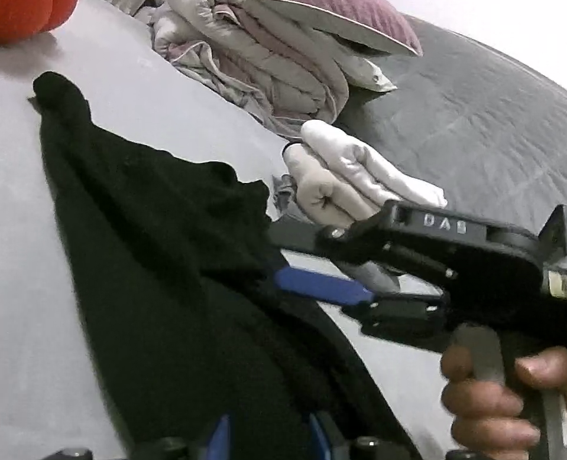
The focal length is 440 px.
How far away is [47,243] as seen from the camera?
0.185 metres

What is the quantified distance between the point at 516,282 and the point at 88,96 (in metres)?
0.391

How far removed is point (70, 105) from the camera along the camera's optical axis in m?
0.291

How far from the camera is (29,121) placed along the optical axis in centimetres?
26.6

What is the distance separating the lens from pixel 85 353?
151 millimetres

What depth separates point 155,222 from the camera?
244mm

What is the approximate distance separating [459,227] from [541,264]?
4.1cm

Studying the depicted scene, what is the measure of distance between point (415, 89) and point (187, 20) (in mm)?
641

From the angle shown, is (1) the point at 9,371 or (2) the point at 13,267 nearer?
(1) the point at 9,371

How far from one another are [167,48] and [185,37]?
0.047 m

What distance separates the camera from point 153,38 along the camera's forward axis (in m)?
1.009

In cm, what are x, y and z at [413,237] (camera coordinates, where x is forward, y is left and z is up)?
(18.7, -5.6, -0.2)

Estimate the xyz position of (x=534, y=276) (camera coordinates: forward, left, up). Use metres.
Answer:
(0.170, -0.109, -0.016)

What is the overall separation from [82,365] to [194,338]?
0.059 metres

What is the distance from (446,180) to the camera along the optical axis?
3.249 ft

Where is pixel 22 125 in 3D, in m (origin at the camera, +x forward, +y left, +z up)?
(0.252, 0.169, 0.077)

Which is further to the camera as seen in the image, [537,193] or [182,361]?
[537,193]

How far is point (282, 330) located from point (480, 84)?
1.086 meters

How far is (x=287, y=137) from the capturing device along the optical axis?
110.6 centimetres

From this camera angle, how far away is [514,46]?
113.5cm

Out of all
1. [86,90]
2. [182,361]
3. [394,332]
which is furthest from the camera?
[86,90]

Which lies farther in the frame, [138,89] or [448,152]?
[448,152]

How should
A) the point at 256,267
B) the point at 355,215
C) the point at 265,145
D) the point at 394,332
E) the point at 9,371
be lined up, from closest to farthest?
the point at 9,371
the point at 394,332
the point at 256,267
the point at 355,215
the point at 265,145
